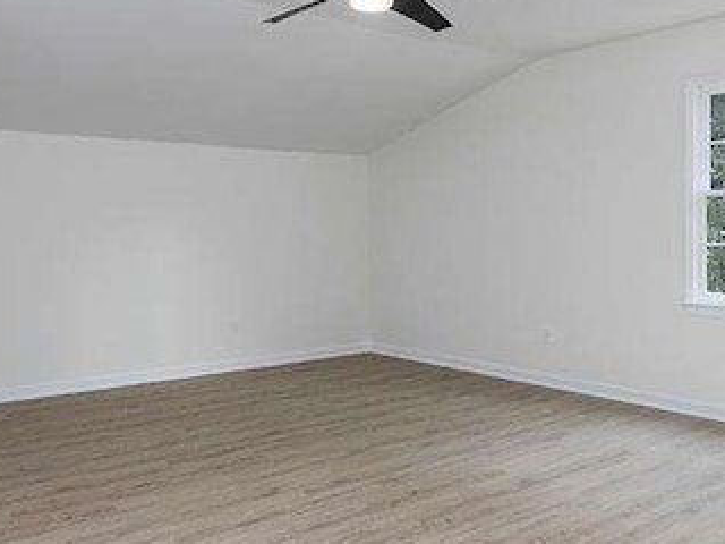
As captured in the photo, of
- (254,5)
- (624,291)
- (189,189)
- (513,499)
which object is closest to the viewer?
(513,499)

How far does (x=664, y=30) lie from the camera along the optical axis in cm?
541

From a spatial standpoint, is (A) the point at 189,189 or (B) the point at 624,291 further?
(A) the point at 189,189

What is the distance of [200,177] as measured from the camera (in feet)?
22.9

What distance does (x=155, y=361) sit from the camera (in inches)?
265

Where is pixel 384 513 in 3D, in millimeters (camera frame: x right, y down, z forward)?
(102, 1139, 3652)

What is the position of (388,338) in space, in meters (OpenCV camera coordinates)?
(0.28, 0.70, 8.11)

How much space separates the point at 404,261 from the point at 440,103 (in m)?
1.71

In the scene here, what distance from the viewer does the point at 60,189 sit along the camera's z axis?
20.3ft

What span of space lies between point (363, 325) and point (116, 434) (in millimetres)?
3657

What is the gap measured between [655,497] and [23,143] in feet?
16.9

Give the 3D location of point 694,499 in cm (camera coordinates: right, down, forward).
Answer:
(164, 112, 380)

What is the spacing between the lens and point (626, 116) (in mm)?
5719

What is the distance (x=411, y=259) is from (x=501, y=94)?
6.43ft

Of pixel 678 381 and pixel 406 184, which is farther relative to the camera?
pixel 406 184

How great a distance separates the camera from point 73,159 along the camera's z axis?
6.24 m

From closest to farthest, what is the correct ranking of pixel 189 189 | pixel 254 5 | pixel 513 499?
pixel 513 499
pixel 254 5
pixel 189 189

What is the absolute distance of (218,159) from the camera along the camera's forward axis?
7.09 metres

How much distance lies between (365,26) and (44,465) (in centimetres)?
360

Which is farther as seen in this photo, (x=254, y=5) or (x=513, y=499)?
(x=254, y=5)

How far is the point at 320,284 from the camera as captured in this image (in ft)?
25.9

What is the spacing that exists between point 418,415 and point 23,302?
3.24m

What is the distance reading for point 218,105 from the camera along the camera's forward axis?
20.4 ft
